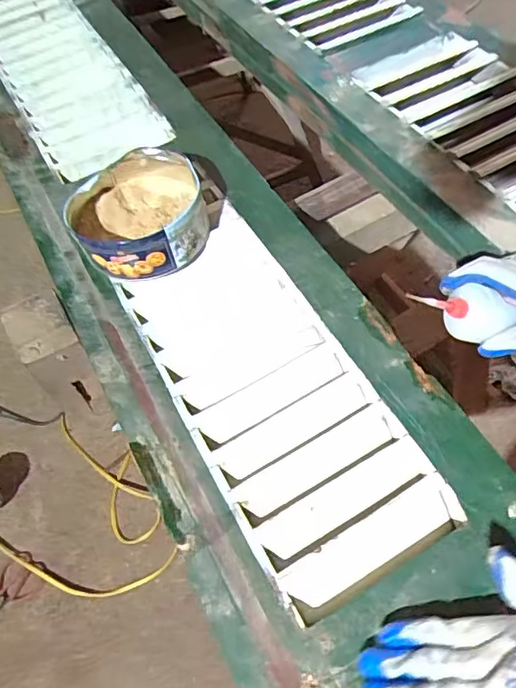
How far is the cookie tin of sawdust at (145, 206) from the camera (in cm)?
61.1
